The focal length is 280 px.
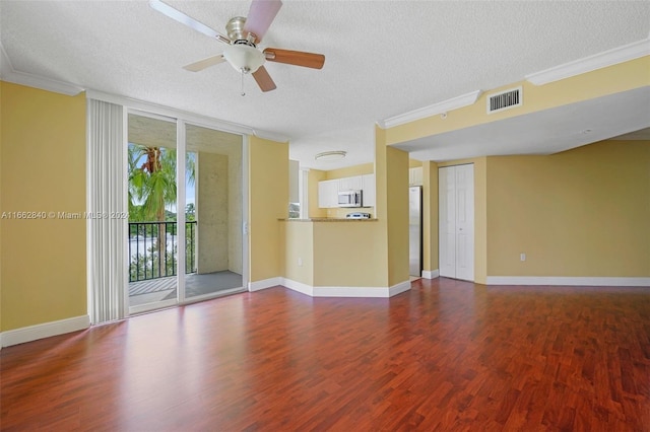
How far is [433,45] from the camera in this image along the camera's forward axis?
228cm

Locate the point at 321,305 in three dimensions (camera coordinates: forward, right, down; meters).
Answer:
(3.82, -0.05, 1.23)

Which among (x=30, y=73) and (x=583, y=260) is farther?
(x=583, y=260)

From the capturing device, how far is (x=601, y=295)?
419cm

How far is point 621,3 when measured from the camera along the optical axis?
5.98 feet

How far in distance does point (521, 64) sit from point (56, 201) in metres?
4.79

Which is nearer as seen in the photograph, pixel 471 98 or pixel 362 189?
pixel 471 98

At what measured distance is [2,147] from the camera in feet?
8.66

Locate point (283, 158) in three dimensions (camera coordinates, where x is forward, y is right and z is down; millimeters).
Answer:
(5062, -745, -1040)

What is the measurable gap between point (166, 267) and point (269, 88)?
3099 mm

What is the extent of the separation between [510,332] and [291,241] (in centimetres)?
320

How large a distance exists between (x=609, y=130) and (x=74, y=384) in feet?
19.6

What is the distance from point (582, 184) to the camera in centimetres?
478

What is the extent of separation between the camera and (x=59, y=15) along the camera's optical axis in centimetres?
193

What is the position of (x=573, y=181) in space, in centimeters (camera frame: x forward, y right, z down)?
(481, 427, -60)

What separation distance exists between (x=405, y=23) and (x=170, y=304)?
164 inches

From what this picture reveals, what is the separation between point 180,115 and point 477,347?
175 inches

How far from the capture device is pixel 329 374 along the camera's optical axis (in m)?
2.19

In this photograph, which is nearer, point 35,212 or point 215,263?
point 35,212

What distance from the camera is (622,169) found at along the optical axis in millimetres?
4664

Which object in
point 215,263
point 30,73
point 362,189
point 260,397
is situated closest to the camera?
point 260,397

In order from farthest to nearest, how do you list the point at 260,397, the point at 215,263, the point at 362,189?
the point at 362,189 > the point at 215,263 > the point at 260,397

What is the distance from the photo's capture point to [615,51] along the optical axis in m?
2.35
